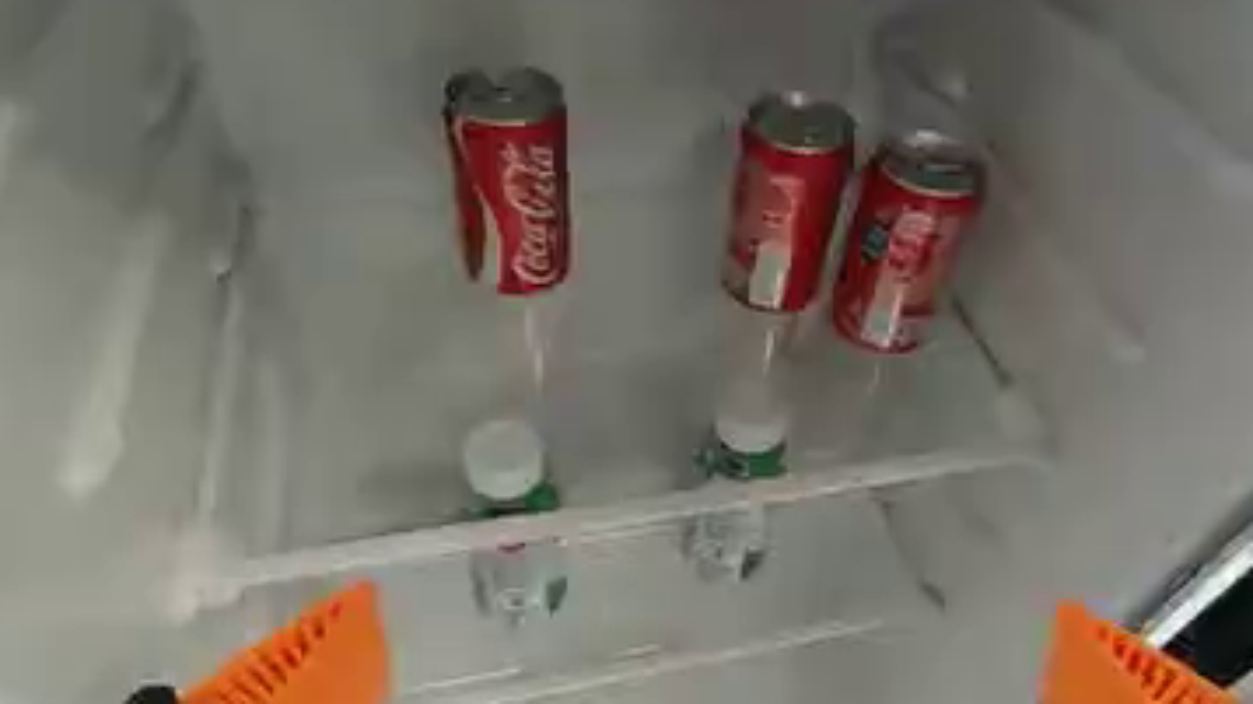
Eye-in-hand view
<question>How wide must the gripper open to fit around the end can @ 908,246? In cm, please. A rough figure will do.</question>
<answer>5</answer>
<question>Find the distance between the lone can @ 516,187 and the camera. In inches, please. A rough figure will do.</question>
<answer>16</answer>
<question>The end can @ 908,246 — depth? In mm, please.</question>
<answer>406</answer>
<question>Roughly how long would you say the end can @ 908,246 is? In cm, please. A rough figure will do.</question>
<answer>11</answer>
